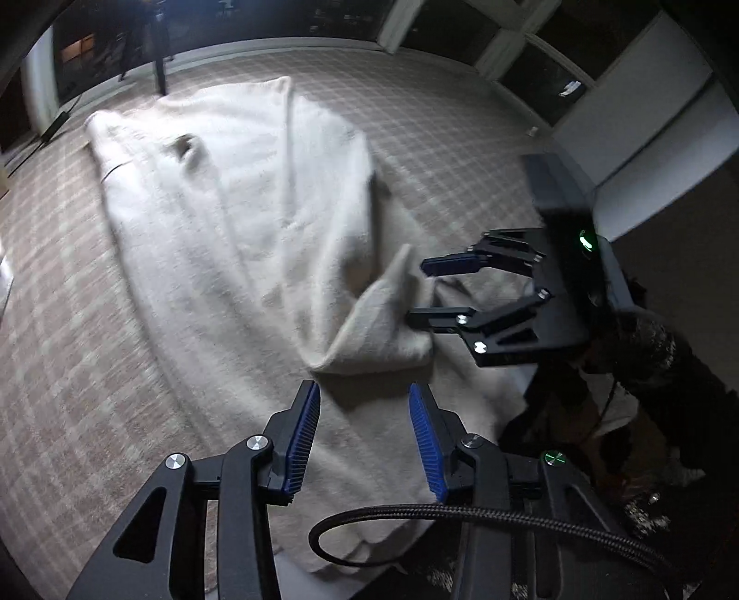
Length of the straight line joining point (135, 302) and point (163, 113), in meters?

Best guess: 0.269 meters.

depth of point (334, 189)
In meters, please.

That's 0.237 meters.

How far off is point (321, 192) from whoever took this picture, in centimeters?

23.1 centimeters or so.

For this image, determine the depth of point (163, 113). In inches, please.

Estimated at 8.5 inches.

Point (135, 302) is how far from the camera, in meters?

I'd say 0.144 meters.

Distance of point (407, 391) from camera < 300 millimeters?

Yes.

